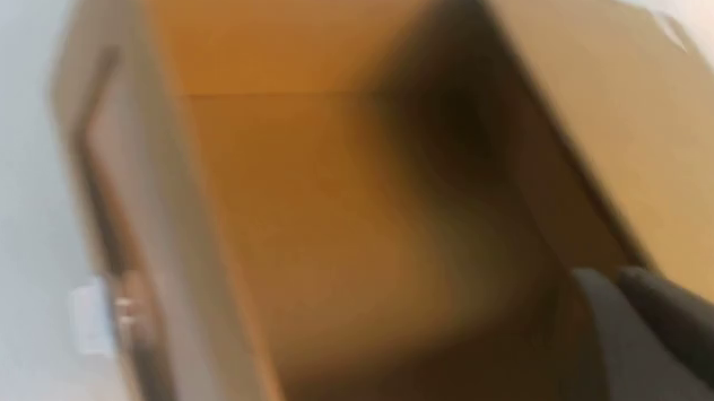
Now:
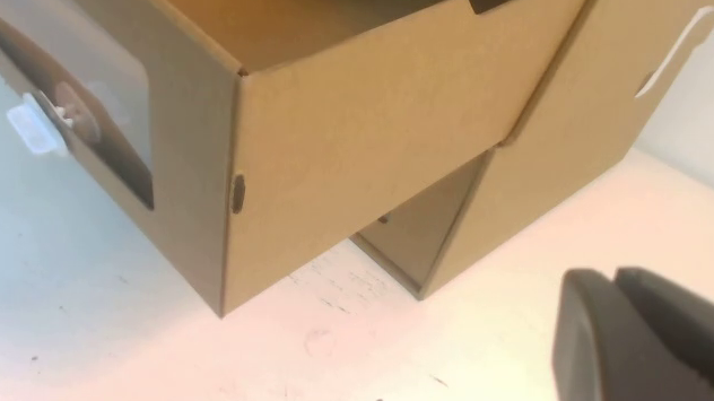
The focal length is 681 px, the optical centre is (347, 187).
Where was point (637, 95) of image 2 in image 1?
hidden
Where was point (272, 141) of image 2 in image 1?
out of view
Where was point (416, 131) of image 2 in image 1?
out of view
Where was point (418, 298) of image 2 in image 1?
out of view
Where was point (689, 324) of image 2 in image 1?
on the gripper
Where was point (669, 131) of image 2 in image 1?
hidden
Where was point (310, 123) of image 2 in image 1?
out of view
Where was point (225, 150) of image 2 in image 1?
out of view
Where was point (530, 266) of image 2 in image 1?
out of view
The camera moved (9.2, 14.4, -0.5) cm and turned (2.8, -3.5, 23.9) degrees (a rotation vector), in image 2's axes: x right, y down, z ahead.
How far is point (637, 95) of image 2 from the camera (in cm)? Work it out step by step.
Same point in image 1: hidden, so can't triangulate
Depth by eye ~ 57.2 cm
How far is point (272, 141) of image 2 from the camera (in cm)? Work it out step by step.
Same point in image 1: out of view, so can't triangulate
Depth by eye ~ 22.9 cm
